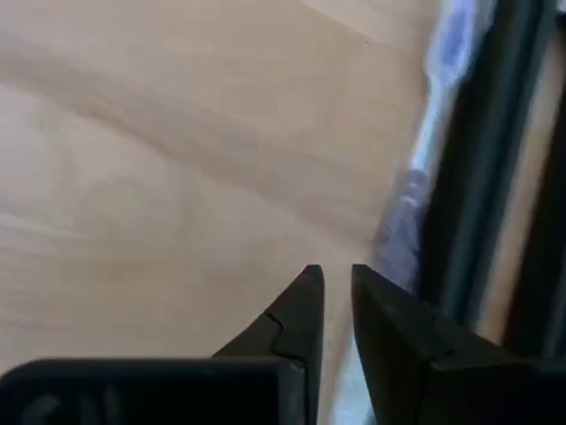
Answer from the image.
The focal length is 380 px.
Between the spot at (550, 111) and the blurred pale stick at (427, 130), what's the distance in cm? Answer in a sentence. The 3D distance between the spot at (550, 111) and the blurred pale stick at (427, 130) comes to 7.0cm.
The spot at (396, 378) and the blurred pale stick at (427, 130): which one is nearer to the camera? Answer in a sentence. Checking the spot at (396, 378) against the blurred pale stick at (427, 130), the one with less depth is the spot at (396, 378).
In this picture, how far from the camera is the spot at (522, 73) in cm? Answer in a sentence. The estimated depth of the spot at (522, 73) from the camera is 14.3cm.
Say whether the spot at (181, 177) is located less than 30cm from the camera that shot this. Yep.
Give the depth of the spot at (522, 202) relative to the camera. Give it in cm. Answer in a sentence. The camera sees the spot at (522, 202) at a depth of 16.2cm.
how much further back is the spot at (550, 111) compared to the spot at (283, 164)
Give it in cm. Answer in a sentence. The spot at (550, 111) sits deeper in the scene than the spot at (283, 164), by 3.3cm.
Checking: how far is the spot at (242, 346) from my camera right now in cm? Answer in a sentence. Relative to the camera, the spot at (242, 346) sits at a depth of 6.1cm.
